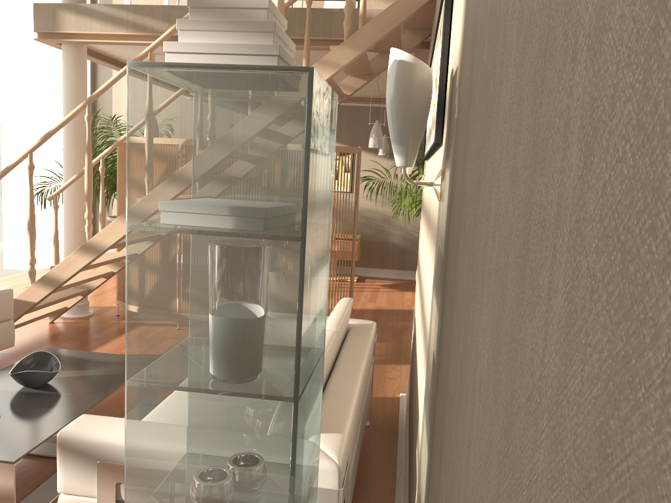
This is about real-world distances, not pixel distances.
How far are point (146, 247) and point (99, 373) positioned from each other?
2.22 m

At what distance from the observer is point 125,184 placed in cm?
516

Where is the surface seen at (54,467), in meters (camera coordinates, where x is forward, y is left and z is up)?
(2.68, 1.30, -1.00)

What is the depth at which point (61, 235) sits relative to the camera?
26.1 ft

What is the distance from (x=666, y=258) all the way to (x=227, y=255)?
99 cm

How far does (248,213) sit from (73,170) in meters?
4.60

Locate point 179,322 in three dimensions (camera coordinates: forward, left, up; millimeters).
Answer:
(1152, 309, -141)

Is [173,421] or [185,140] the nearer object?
[185,140]

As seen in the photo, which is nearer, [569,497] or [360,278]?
[569,497]

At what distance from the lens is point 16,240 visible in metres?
7.03

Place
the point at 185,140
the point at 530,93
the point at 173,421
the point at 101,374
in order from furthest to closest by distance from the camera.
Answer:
the point at 101,374 → the point at 173,421 → the point at 185,140 → the point at 530,93

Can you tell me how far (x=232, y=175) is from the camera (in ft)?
3.61

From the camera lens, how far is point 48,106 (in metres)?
7.46

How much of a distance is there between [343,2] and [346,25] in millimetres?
3593

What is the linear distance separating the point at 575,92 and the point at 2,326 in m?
4.10

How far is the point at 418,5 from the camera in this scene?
3.45 meters

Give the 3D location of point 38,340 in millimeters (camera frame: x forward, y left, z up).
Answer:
(4547, 2320, -700)

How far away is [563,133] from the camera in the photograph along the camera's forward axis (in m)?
0.32

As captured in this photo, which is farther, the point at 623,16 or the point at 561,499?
the point at 561,499

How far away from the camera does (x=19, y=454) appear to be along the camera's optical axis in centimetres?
219

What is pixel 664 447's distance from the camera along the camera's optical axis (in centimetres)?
18

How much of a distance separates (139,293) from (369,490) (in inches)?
73.4

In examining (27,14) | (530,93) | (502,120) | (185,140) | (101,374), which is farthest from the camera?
(27,14)
